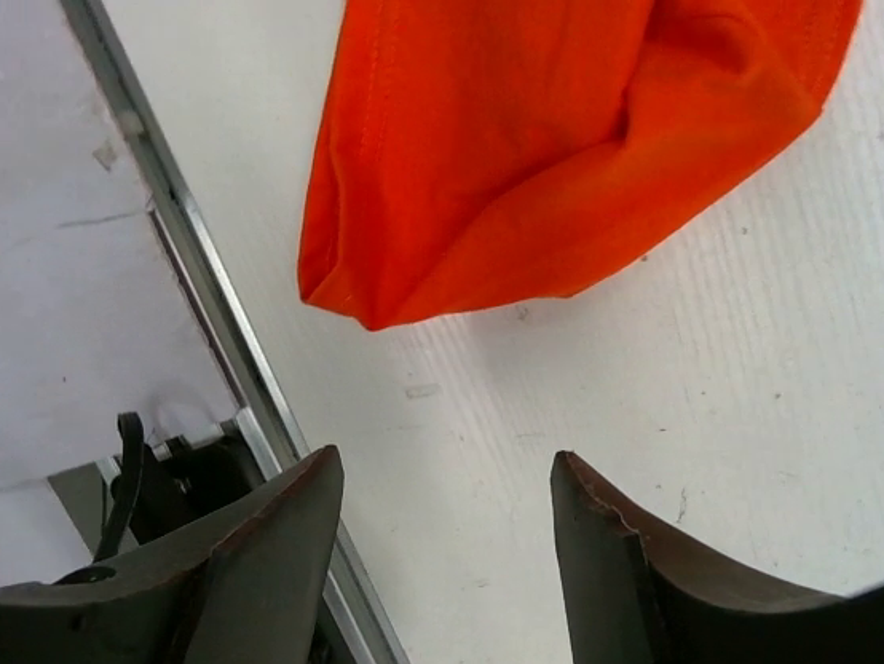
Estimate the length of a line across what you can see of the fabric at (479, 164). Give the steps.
Actual span ≈ 15.0 cm
Opposite edges: (315, 164), (763, 164)
Span in the image = 763 - 315 = 448 px
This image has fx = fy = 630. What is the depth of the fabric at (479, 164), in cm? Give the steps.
Depth = focal length · actual span / span in the image = 630 · 15.0 / 448 = 21.1 cm
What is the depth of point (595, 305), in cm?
23.2
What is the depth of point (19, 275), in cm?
26.2
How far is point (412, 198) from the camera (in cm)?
22.7
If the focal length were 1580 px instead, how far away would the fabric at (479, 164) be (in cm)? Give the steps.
Depth = focal length · actual span / span in the image = 1580 · 15.0 / 448 = 52.9 cm
